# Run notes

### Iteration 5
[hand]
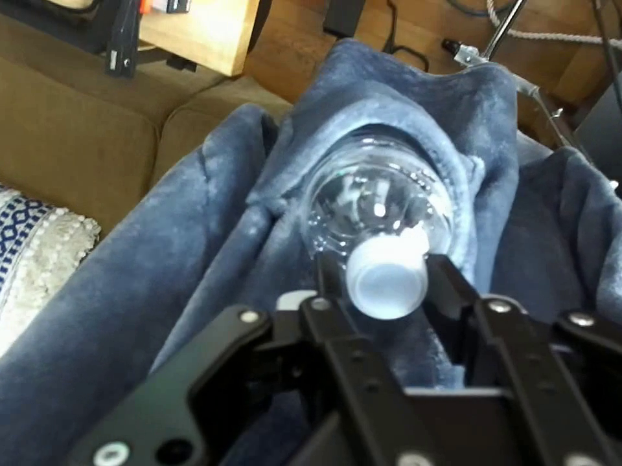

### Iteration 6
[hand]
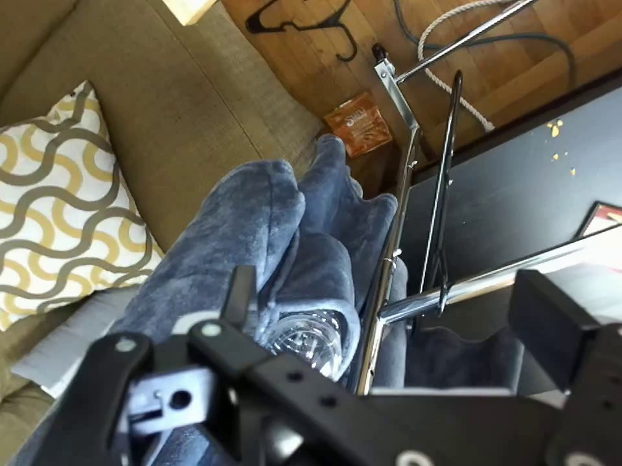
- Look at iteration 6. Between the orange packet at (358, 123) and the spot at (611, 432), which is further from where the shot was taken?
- The orange packet at (358, 123)
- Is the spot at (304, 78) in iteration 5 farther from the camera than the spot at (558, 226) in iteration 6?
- Yes
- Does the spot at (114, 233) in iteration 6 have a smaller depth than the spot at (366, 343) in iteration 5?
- No
